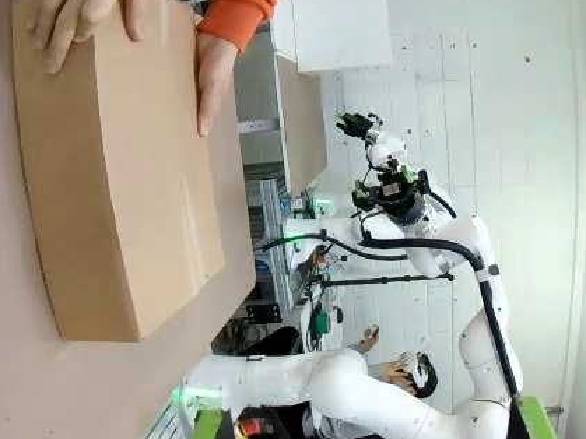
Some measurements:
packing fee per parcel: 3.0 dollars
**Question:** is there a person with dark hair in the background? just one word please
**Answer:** yes

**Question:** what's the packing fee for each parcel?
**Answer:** 3.0 dollars

**Question:** Is the point at column 20, row 84 at less than 0.7 m from the camera? Reply YES or NO.
**Answer:** YES

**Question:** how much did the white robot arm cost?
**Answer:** the photo doesn't show what the robot arm cost, so i can't tell.

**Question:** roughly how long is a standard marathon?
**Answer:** a marathon is about 42.2 kilometres, or 26.2 miles, long.

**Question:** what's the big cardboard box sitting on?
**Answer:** a table

**Question:** How much greater is the camera distance to the point at column 453, row 118 than to the box at column 118, row 167? Report lengths in meters. Just the number.
**Answer:** 2.6

